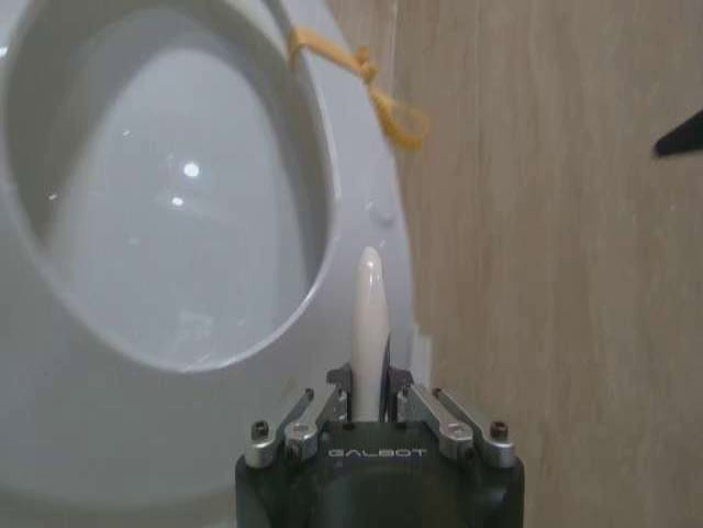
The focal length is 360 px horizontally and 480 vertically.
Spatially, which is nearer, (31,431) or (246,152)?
(31,431)

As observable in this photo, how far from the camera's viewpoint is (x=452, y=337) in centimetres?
62.9

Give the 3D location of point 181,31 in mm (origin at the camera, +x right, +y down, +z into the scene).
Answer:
(-166, -172, 342)

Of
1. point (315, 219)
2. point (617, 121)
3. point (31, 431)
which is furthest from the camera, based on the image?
point (617, 121)

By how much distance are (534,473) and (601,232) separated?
10.07 inches

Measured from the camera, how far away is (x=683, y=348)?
1.275 feet

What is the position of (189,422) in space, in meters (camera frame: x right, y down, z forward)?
(-0.104, 0.072, 0.224)

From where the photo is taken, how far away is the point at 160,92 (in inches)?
12.56

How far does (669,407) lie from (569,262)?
0.552 ft

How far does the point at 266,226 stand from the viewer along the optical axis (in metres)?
0.34

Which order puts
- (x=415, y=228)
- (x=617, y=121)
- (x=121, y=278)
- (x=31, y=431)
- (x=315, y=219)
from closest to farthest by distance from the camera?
1. (x=31, y=431)
2. (x=121, y=278)
3. (x=315, y=219)
4. (x=617, y=121)
5. (x=415, y=228)

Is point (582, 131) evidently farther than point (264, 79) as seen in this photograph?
Yes

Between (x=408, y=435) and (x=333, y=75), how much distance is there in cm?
30.1

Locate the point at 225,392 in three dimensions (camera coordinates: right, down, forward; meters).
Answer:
(-0.084, 0.060, 0.234)

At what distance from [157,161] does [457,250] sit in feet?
1.64

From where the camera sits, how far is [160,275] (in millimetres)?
285

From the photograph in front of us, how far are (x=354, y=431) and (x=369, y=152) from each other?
25.9 cm

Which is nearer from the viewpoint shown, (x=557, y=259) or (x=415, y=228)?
(x=557, y=259)

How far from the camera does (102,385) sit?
20.0 centimetres

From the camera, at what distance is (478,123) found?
0.64m

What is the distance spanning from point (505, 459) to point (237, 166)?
304 millimetres

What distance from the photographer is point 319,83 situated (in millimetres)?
348

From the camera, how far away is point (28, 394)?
185 mm
